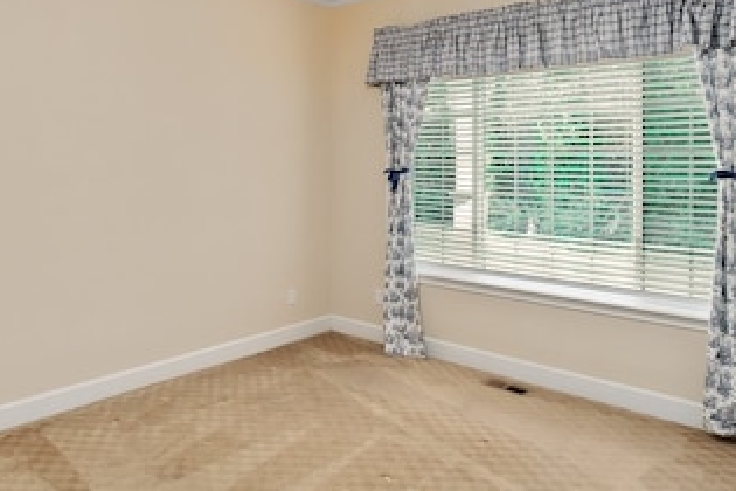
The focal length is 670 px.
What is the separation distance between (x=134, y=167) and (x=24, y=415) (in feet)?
4.67

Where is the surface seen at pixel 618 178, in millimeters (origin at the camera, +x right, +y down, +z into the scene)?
(1352, -394, 3967)

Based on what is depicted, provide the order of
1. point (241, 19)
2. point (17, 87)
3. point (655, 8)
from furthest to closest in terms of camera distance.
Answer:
point (241, 19) > point (655, 8) > point (17, 87)

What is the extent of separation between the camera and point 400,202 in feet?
15.1

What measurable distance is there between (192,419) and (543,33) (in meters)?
2.89

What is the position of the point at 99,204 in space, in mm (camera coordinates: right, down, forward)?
(-1485, -224, 3488)

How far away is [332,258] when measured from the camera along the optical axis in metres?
5.14

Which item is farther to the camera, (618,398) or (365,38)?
(365,38)

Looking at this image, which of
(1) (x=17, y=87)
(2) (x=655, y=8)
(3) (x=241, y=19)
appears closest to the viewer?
(1) (x=17, y=87)

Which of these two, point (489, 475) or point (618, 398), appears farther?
point (618, 398)

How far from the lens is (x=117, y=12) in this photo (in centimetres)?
345

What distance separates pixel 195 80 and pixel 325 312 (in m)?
2.08

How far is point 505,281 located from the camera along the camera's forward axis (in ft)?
14.3

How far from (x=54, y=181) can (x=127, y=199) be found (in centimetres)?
46

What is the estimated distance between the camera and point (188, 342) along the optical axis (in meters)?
4.11

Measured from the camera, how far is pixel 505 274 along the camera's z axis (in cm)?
446

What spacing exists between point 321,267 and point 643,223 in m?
2.19

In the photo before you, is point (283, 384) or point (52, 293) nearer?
point (52, 293)

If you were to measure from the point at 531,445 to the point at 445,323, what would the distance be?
1.26 meters

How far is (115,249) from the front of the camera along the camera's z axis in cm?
360

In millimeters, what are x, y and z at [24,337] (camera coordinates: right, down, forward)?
(-1741, 470, 3208)

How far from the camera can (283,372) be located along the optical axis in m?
4.22

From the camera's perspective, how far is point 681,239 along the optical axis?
3808 millimetres
